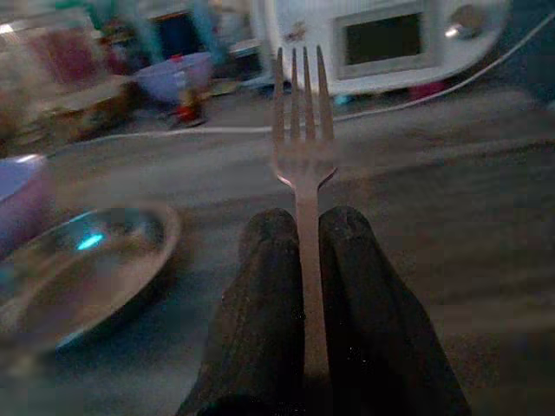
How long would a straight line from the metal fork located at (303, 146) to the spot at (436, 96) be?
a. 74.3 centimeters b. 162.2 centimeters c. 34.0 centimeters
c
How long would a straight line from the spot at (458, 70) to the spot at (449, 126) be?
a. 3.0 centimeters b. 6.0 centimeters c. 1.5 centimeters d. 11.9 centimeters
b
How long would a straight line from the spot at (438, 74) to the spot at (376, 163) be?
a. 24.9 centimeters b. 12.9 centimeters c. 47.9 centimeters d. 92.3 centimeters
b
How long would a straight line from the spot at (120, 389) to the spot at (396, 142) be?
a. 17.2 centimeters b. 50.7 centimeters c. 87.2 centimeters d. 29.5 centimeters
d
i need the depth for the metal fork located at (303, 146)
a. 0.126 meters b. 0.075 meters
a
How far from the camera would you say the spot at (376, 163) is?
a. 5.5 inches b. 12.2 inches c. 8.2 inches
b
